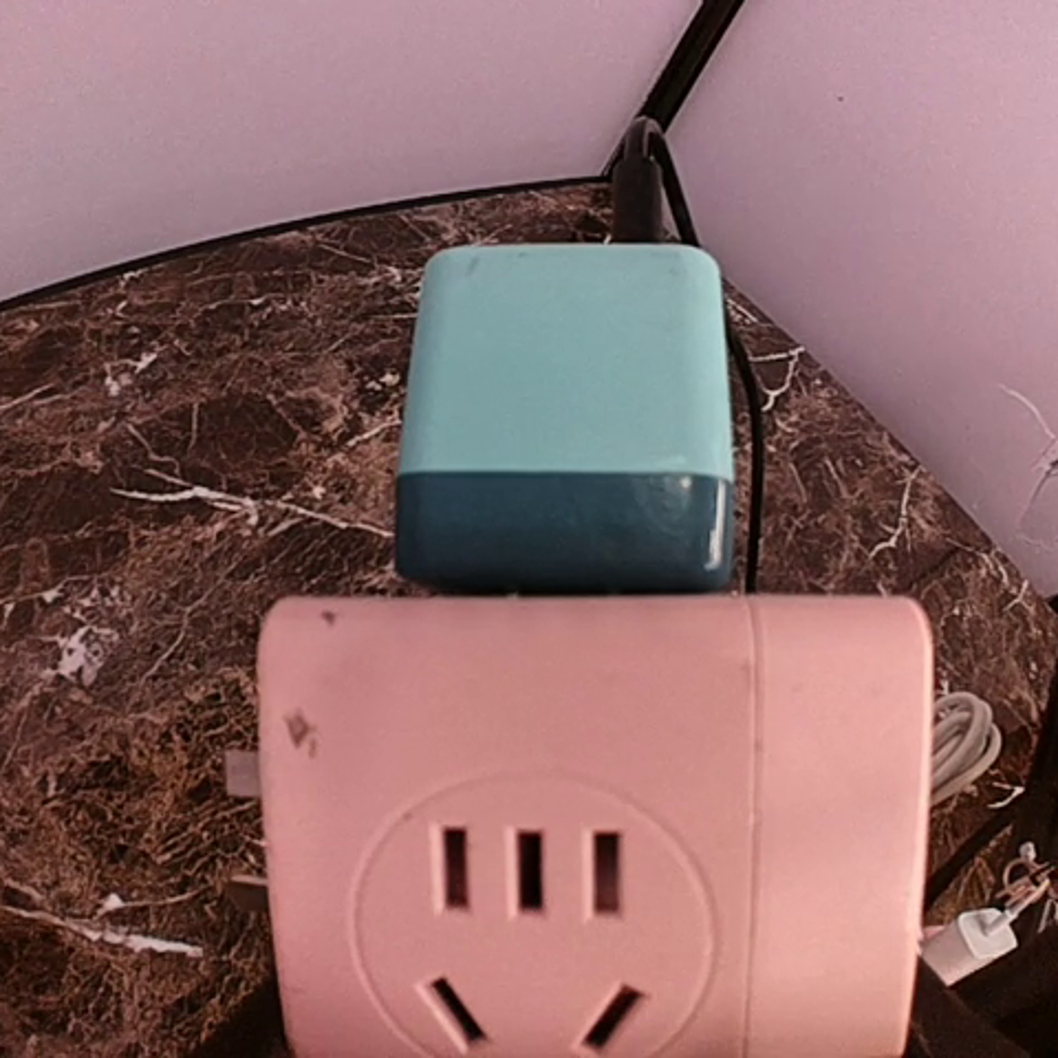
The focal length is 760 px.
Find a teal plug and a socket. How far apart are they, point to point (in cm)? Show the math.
Teal plug: at (567, 419), depth ~ 8.8 cm
Socket: at (583, 827), depth ~ 6.5 cm
Offset in the image plane ~ 4.0 cm
Depth offset = 8.8 - 6.5 = 2.3 cm
Distance = sqrt(offset in the image plane**2 + depth offset**2) = sqrt(4.0**2 + 2.3**2) = 4.6 cm
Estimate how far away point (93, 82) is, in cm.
32.7
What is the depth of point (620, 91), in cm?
73.1
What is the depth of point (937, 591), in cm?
60.8
